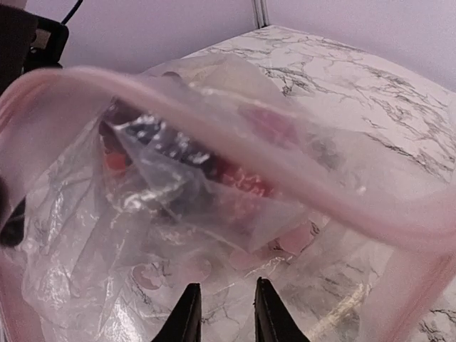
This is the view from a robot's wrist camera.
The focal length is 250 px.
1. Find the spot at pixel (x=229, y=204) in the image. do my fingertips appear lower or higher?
lower
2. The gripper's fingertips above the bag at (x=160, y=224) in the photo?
no
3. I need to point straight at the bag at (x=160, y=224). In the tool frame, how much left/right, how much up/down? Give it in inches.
left: 2.3 inches; down: 2.2 inches
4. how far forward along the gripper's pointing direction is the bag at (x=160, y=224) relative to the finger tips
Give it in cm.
approx. 11.6 centimeters
